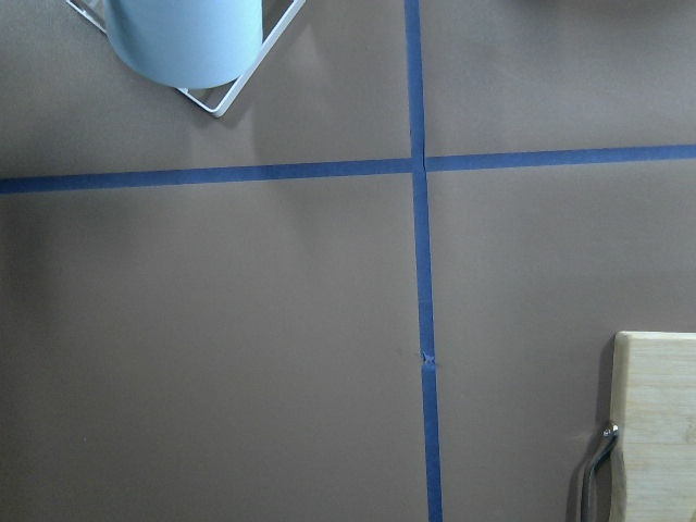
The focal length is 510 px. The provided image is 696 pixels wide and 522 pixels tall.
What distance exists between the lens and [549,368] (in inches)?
13.85

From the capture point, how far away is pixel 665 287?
1.154 feet

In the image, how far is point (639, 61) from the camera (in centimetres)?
34.5

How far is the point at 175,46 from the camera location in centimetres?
22.4

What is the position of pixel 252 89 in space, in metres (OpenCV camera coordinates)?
(-0.064, -0.116, 0.338)

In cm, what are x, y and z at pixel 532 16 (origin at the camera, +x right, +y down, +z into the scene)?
(12.4, -16.7, 34.1)

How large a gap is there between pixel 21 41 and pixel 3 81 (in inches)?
1.11

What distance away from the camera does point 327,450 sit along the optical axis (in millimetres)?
350

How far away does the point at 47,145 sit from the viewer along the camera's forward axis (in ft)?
1.100

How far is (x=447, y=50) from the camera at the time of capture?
0.341 metres

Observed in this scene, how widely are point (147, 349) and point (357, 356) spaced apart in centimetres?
14.2

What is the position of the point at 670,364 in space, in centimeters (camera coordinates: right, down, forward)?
(21.7, 6.8, 34.1)

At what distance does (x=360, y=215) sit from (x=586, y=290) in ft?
0.542

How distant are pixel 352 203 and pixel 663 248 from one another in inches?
8.60

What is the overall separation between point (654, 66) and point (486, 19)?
120 millimetres

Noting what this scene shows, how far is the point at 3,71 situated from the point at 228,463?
0.303 m

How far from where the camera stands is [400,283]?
34.6 centimetres

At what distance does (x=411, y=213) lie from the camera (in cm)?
34.5
